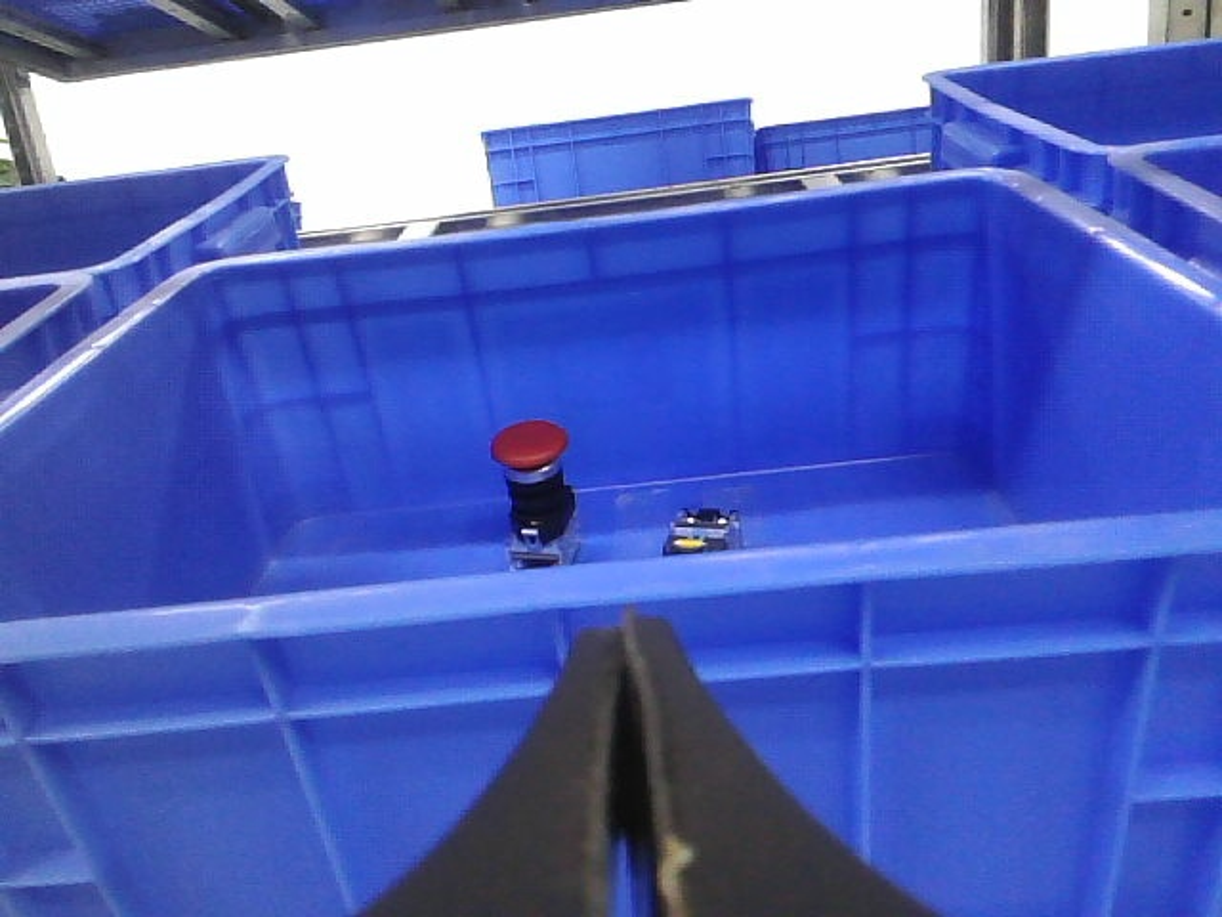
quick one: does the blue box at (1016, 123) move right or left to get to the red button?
left
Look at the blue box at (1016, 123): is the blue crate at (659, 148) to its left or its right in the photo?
left
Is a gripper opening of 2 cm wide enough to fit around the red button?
nope
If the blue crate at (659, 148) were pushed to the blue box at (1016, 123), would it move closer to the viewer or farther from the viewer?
closer
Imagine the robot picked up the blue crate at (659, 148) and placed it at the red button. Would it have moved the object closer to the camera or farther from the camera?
closer
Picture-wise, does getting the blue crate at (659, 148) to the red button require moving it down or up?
down
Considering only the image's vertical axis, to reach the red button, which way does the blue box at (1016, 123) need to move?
down
